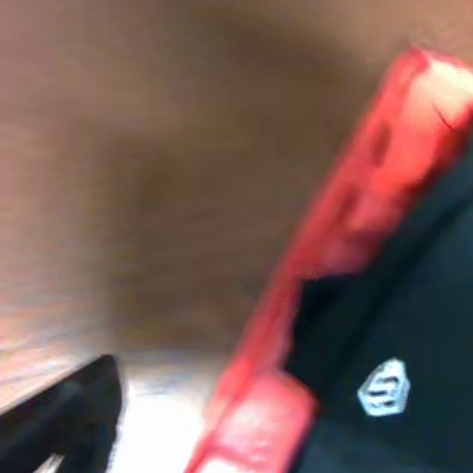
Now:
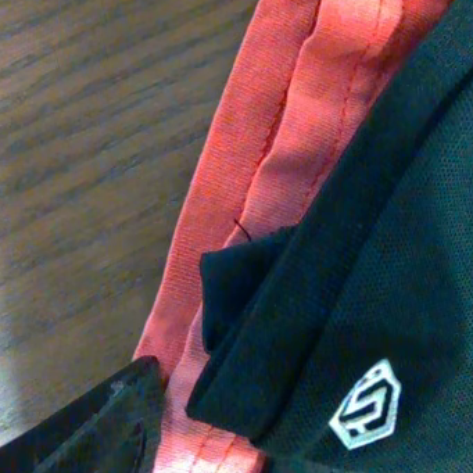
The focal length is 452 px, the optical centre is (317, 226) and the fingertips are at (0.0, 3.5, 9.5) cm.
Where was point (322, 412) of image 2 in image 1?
[353, 385]
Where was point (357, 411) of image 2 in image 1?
[376, 391]
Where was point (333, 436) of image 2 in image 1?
[359, 403]
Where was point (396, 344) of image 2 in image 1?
[407, 352]
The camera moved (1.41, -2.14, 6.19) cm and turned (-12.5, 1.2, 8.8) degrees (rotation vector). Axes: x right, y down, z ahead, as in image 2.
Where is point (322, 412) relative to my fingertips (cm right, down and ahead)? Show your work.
Same point in image 1: (353, 385)
Lens distortion: small
With the camera's turn undone = (353, 385) rotated by (12.5, -1.2, -8.8) degrees = (357, 275)
Disparity in y = 275 - 412 = -137 px
Pixels from centre = 275 - 226 = 49 px
Depth = (focal length * move down - pixels from centre * move ahead) / disparity = (452 * (-2.14) - 49 * 6.19) / (-137) = (-967.28 - 303.31) / (-137) = -1270.59 / (-137) = 9.3 cm
Right of the camera = (x - centre x) * depth / focal length = (322 - 317) * 9.3 / 452 = 0.1 cm
Down from the camera = (y - centre y) * depth / focal length = (412 - 226) * 9.3 / 452 = 3.8 cm
Offset = (right, down, depth) - fingertips = (0.1, 3.8, 9.3) - (0.0, 3.5, 9.5) = (0.1, 0.3, -0.2) cm
Between the fingers? yes
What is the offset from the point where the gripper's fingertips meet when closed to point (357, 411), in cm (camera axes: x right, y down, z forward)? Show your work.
Same point in image 1: (376, 391)
Lens distortion: small
With the camera's turn undone = (376, 391) rotated by (12.5, -1.2, -8.8) degrees = (380, 277)
Disparity in y = 277 - 411 = -134 px
Pixels from centre = 277 - 226 = 51 px
Depth = (focal length * move down - pixels from centre * move ahead) / disparity = (452 * (-2.14) - 51 * 6.19) / (-134) = (-967.28 - 315.69) / (-134) = -1282.97 / (-134) = 9.6 cm
Right of the camera = (x - centre x) * depth / focal length = (357 - 317) * 9.6 / 452 = 0.8 cm
Down from the camera = (y - centre y) * depth / focal length = (411 - 226) * 9.6 / 452 = 3.9 cm
Offset = (right, down, depth) - fingertips = (0.8, 3.9, 9.6) - (0.0, 3.5, 9.5) = (0.8, 0.4, 0.1) cm
Between the fingers? yes
